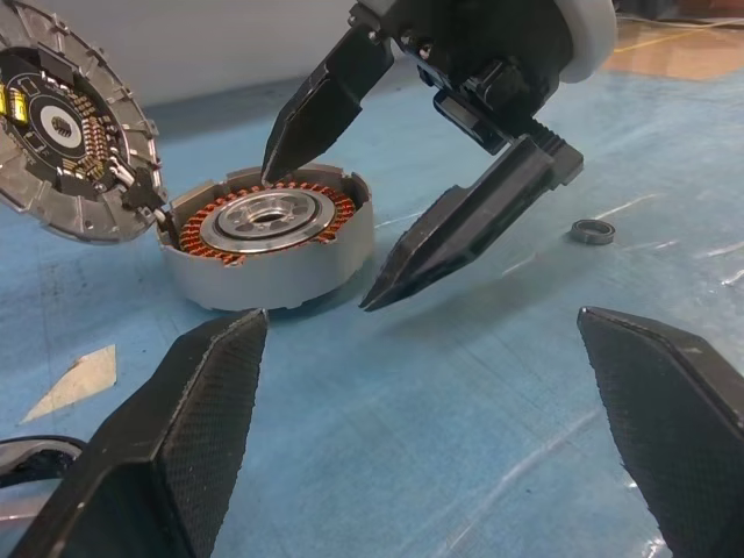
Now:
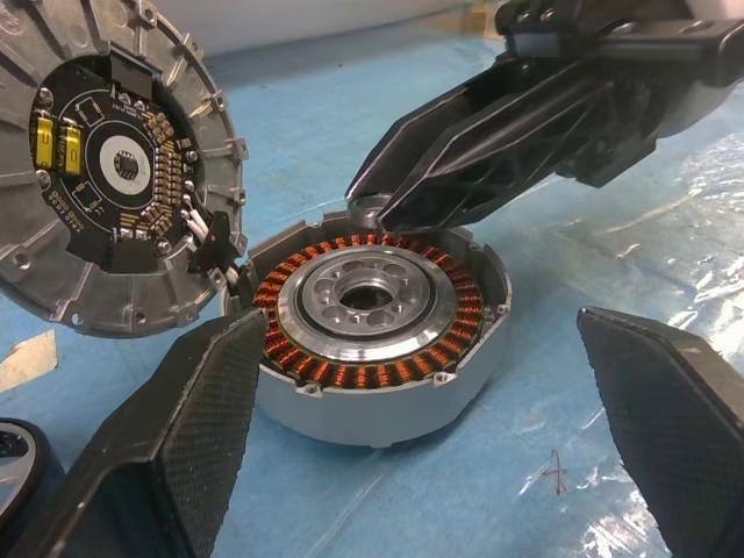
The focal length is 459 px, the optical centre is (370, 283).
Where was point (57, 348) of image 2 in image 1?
[117, 364]
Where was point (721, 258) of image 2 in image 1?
out of view
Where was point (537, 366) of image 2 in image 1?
hidden
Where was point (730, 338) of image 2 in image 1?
out of view
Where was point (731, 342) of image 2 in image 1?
out of view
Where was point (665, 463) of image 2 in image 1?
on the gripper
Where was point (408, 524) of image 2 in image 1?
out of view
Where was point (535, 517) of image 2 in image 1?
out of view
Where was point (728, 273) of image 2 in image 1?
out of view
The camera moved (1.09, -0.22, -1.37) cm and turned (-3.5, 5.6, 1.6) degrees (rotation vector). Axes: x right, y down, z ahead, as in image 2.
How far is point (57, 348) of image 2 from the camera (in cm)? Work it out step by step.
In image 1: (117, 364)
Lens distortion: small
With the camera's turn undone = (117, 364) rotated by (3.5, -5.6, -1.6) degrees = (60, 347)
Disparity in x = 60 - 57 = 3 px, too small to triangulate
Depth by eye ≈ 18.0 cm
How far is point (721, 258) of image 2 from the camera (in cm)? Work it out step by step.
In image 1: out of view, so can't triangulate
Depth by eye ≈ 21.0 cm
